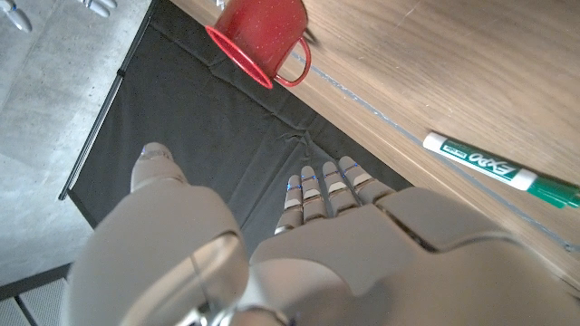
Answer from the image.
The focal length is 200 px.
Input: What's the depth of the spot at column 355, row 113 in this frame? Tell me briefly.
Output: Around 37 cm.
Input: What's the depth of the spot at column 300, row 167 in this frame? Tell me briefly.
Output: Around 59 cm.
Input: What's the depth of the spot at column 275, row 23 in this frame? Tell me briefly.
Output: Around 20 cm.
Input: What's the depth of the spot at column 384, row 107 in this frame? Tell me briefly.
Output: Around 27 cm.
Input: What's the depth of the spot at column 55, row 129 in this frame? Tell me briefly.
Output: Around 82 cm.
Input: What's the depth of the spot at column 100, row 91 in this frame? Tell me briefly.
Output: Around 86 cm.
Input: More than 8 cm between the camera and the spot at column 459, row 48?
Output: yes
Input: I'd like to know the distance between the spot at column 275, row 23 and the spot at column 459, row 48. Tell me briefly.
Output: They're about 15 cm apart.
